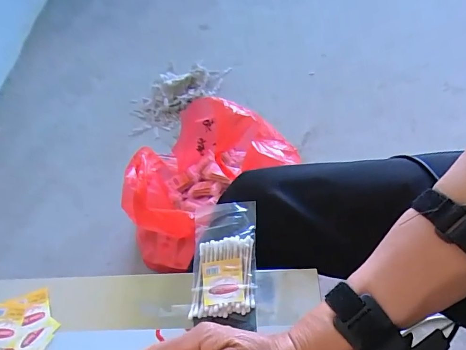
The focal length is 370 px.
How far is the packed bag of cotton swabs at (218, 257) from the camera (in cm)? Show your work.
Endpoints: (225, 203), (223, 324)
True size ≈ 12.5 cm
Size in pixels = √((225 − 223)² + (324 − 203)²) = 121 px
Distance from the camera = focal length × true size / size in pixels = 370 × 12.5 / 121 = 38.2 cm
